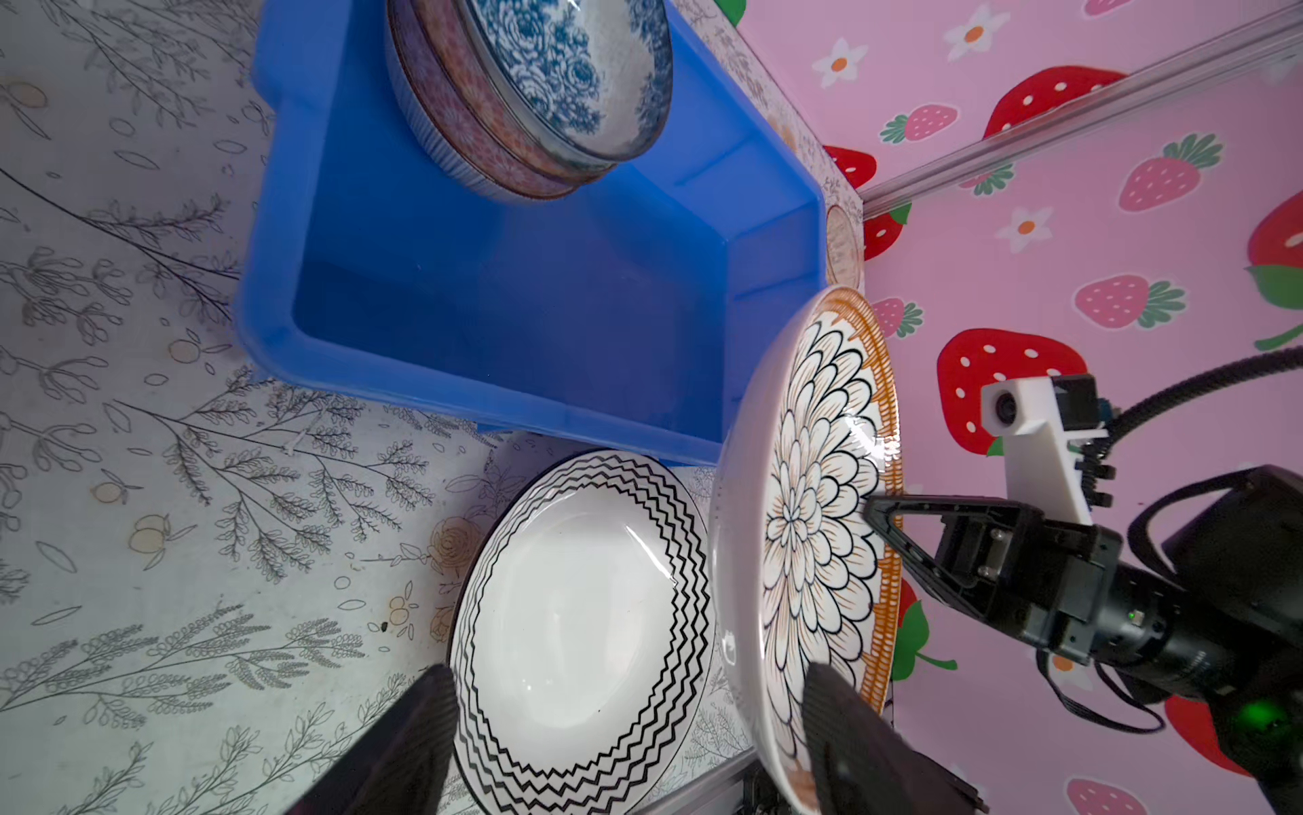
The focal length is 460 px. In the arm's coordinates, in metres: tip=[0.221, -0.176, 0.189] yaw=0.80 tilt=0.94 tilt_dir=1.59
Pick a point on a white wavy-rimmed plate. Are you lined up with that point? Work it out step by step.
White wavy-rimmed plate: pixel (586, 618)
Where the gripper would land if lowered straight down: (365, 582)
Offset right in the picture ≈ 0.132 m
Offset up in the picture ≈ -0.036 m
Picture right, in the arm's axes = (cos(yaw), sin(yaw)) = (cos(0.80), sin(0.80)) = (0.697, 0.717)
Picture up, in the arm's axes = (-sin(yaw), cos(yaw)) = (-0.717, 0.697)
Move = offset right × picture right + offset up × picture up = 0.132 × (0.697, 0.717) + (-0.036) × (-0.717, 0.697) = (0.118, 0.070) m
Target = tip + move = (0.221, -0.176) + (0.118, 0.070) = (0.339, -0.106) m
Length of the move = √(0.118² + 0.070²) = 0.137 m
Lined up (within 0.02 m)? 0.137 ≥ 0.02, so no
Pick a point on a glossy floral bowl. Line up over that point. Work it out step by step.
Glossy floral bowl: pixel (803, 567)
Where the gripper would land if lowered straight down: (365, 582)
Offset right in the picture ≈ 0.170 m
Offset up in the picture ≈ 0.003 m
Picture right, in the arm's axes = (cos(yaw), sin(yaw)) = (cos(0.80), sin(0.80)) = (0.697, 0.717)
Picture up, in the arm's axes = (-sin(yaw), cos(yaw)) = (-0.717, 0.697)
Move = offset right × picture right + offset up × picture up = 0.170 × (0.697, 0.717) + 0.003 × (-0.717, 0.697) = (0.116, 0.124) m
Target = tip + move = (0.221, -0.176) + (0.116, 0.124) = (0.337, -0.052) m
Length of the move = √(0.116² + 0.124²) = 0.170 m
Lined up to begin with (within 0.02 m)? 0.170 ≥ 0.02, so no
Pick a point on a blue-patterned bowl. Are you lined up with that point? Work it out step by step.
Blue-patterned bowl: pixel (577, 60)
Where the gripper would land if lowered straight down: (365, 582)
Offset right in the picture ≈ 0.059 m
Offset up in the picture ≈ 0.254 m
Picture right, in the arm's axes = (cos(yaw), sin(yaw)) = (cos(0.80), sin(0.80)) = (0.697, 0.717)
Picture up, in the arm's axes = (-sin(yaw), cos(yaw)) = (-0.717, 0.697)
Move = offset right × picture right + offset up × picture up = 0.059 × (0.697, 0.717) + 0.254 × (-0.717, 0.697) = (-0.141, 0.219) m
Target = tip + move = (0.221, -0.176) + (-0.141, 0.219) = (0.080, 0.043) m
Length of the move = √((-0.141)² + 0.219²) = 0.260 m
Lined up (within 0.02 m)? 0.260 ≥ 0.02, so no
